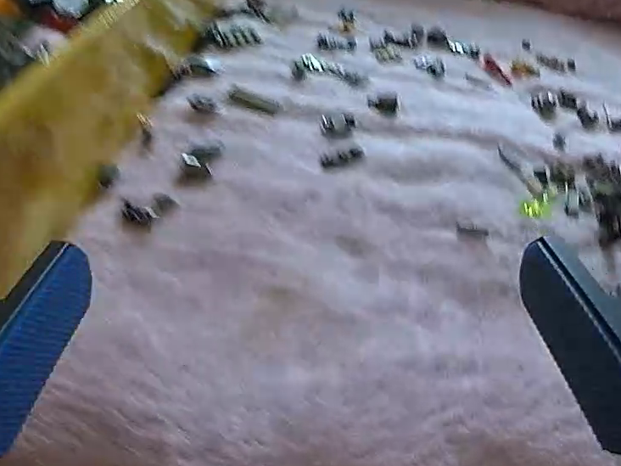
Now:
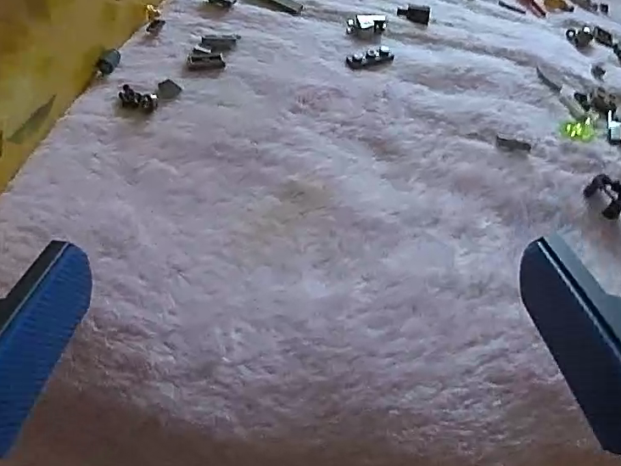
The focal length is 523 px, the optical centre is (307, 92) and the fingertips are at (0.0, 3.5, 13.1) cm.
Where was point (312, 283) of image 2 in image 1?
[295, 372]
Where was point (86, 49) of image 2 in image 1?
[88, 165]
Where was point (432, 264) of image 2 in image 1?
[398, 348]
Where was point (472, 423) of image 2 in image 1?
out of view
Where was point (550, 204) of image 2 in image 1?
[504, 283]
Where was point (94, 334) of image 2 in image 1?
[121, 422]
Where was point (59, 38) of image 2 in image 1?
[66, 169]
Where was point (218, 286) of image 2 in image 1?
[218, 379]
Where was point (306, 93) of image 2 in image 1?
[285, 197]
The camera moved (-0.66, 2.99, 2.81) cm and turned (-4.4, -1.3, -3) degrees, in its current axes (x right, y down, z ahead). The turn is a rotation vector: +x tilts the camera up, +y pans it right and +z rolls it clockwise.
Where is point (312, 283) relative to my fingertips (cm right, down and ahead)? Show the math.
Match in image 1: (295, 372)
Lens distortion: too large to triangulate
Depth ≈ 14.6 cm
Right of the camera ≈ 0.2 cm
Down from the camera ≈ 5.6 cm
From the fingertips = (right, down, depth) - fingertips = (0.2, 5.6, 14.6) - (0.0, 3.5, 13.1) = (0.2, 2.1, 1.5) cm
If I closed now, would that point be between the fingertips? no
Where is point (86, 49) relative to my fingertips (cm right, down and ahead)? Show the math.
Match in image 1: (88, 165)
Lens distortion: too large to triangulate
Depth ≈ 19.3 cm
Right of the camera ≈ -8.7 cm
Down from the camera ≈ -1.7 cm
From the fingertips = (right, down, depth) - fingertips = (-8.7, -1.7, 19.3) - (0.0, 3.5, 13.1) = (-8.7, -5.2, 6.2) cm
If I closed now, would that point be between the fingertips? no
